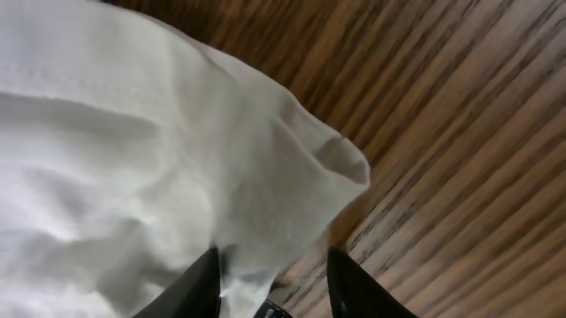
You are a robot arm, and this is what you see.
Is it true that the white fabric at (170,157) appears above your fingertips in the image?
yes
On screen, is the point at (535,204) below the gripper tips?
no
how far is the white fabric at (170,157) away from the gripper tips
roughly 4.9 centimetres
